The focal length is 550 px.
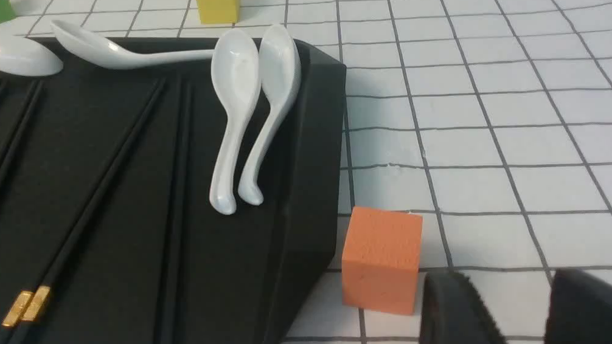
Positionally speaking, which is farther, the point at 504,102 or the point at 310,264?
the point at 504,102

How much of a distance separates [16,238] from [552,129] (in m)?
0.360

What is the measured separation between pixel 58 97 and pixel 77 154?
0.090m

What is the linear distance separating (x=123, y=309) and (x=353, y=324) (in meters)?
0.121

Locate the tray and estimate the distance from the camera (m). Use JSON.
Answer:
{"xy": [249, 255], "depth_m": 0.312}

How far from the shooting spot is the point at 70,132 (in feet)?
1.350

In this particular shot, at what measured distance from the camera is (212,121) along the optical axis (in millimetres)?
412

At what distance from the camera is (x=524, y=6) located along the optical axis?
0.528 meters

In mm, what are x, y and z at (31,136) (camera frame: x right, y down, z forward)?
(-207, -27, 412)

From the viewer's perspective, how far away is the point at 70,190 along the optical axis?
36.1 cm

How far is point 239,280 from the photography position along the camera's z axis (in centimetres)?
29.9

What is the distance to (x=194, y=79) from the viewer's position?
457mm

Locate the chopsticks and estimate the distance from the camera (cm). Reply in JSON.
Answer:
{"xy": [84, 213], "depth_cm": 34.2}

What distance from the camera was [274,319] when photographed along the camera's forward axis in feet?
0.846

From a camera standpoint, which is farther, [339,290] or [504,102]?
[504,102]

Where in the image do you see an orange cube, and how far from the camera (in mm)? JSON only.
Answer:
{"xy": [382, 259], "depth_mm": 260}

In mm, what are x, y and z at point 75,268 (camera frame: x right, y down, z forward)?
(-132, 56, 312)

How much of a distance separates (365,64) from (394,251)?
24.5 cm

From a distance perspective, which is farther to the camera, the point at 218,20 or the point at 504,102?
the point at 218,20

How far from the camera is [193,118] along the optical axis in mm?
416
